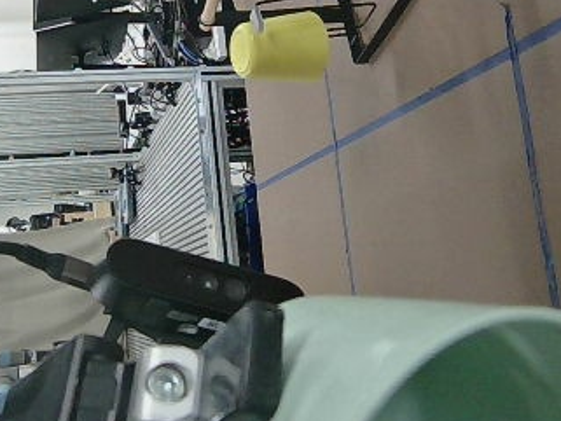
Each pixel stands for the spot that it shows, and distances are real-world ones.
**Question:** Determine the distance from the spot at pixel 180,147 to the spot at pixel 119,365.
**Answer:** 224.7 cm

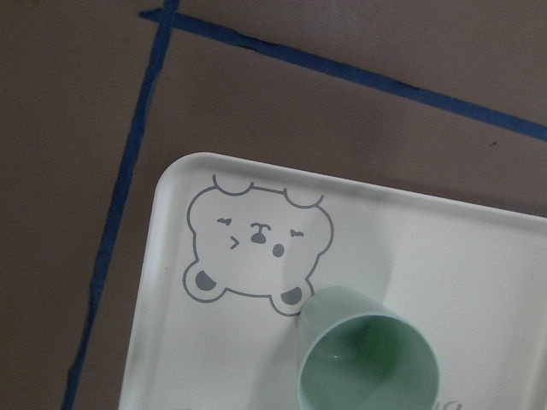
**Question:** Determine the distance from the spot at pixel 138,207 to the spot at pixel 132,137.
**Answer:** 4.8 cm

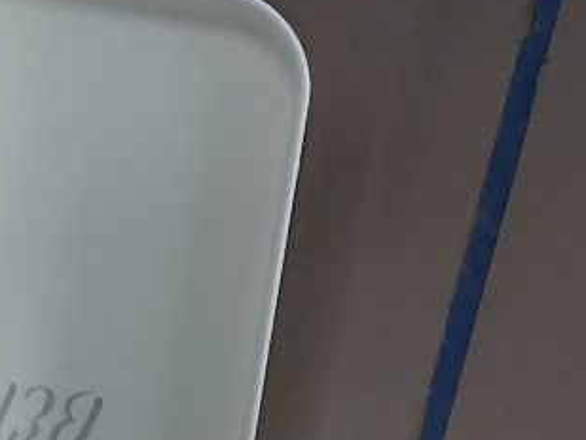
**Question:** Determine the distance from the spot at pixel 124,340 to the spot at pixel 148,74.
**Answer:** 9.6 cm

